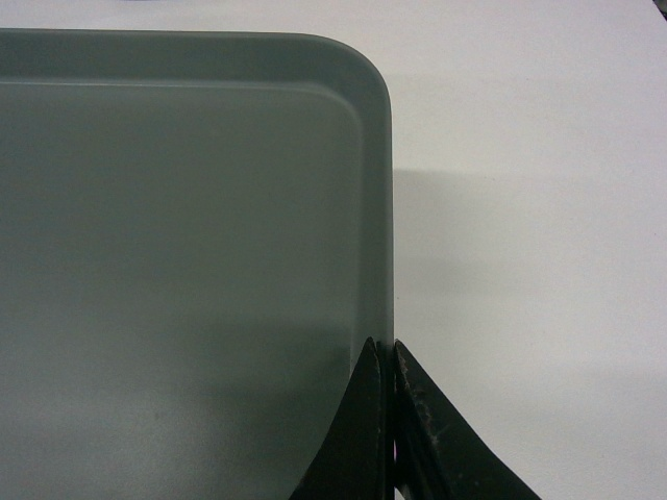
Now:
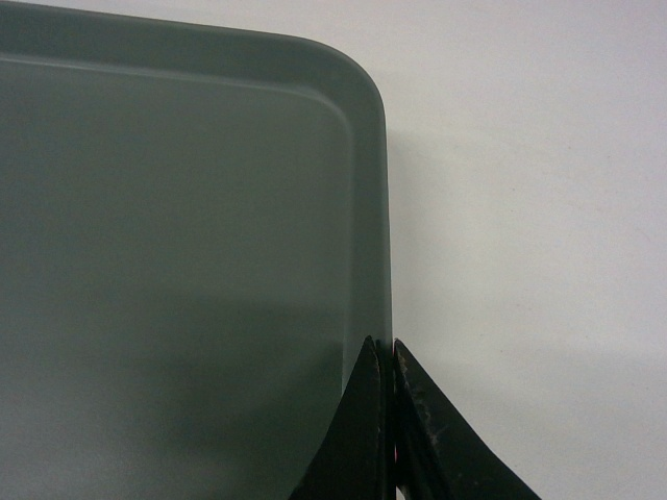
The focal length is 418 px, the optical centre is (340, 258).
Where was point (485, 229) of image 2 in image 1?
[480, 145]
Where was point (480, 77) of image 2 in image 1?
[479, 47]
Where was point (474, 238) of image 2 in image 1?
[473, 150]
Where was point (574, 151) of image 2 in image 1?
[549, 92]
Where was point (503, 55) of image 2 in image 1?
[498, 29]
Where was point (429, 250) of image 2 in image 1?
[442, 158]
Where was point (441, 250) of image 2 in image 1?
[450, 158]
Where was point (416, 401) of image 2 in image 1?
on the gripper
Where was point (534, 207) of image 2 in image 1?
[516, 130]
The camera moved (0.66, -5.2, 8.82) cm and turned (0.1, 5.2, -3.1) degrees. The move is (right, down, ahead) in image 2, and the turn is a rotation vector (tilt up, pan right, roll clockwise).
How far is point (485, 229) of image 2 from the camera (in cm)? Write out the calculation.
In image 1: (480, 145)
Lens distortion: small
Corrected for the turn = (480, 145) rotated by (-0.1, -5.2, 3.1) degrees = (445, 155)
Disparity in y = 155 - 229 = -74 px
Pixels from centre = 155 - 258 = -103 px
Depth = (focal length * move down - pixels from centre * move ahead) / disparity = (418 * (-5.2) - (-103) * 8.82) / (-74) = (-2173.6 - (-908.46)) / (-74) = -1265.14 / (-74) = 17.1 cm
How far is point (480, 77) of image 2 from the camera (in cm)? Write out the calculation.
In image 1: (479, 47)
Lens distortion: small
Corrected for the turn = (479, 47) rotated by (-0.1, -5.2, 3.1) degrees = (449, 60)
Disparity in x = 449 - 480 = -31 px
Pixels from centre = 449 - 340 = 109 px
Depth = (focal length * move right - pixels from centre * move ahead) / disparity = (418 * 0.66 - 109 * 8.82) / (-31) = (275.88 - 961.38) / (-31) = -685.5 / (-31) = 22.1 cm
